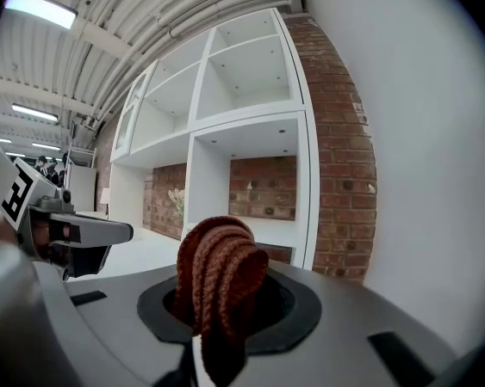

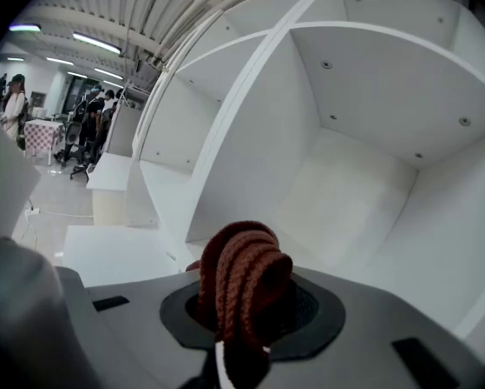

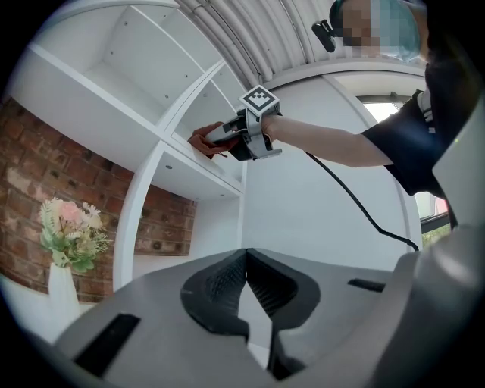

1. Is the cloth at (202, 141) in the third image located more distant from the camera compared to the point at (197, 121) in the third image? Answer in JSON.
{"estimate": false}
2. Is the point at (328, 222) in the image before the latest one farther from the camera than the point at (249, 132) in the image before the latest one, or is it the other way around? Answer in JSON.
{"estimate": "point at (328, 222) in the image before the latest one"}
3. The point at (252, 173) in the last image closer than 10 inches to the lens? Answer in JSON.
{"estimate": false}
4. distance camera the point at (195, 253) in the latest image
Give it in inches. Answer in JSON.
{"estimate_in": 15.5}
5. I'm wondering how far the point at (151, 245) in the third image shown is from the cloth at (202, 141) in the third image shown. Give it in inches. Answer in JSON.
{"estimate_in": 17.2}
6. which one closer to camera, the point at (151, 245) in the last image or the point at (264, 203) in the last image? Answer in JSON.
{"estimate": "point at (151, 245) in the last image"}
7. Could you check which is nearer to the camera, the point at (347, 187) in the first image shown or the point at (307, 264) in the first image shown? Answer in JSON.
{"estimate": "point at (307, 264) in the first image shown"}
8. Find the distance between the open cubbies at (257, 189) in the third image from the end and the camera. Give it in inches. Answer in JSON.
{"estimate_in": 22.7}
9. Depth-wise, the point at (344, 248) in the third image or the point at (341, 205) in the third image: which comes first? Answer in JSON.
{"estimate": "point at (344, 248) in the third image"}
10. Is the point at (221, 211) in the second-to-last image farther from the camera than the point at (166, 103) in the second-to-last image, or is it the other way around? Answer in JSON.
{"estimate": "point at (166, 103) in the second-to-last image"}
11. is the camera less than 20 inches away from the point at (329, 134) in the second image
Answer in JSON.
{"estimate": true}
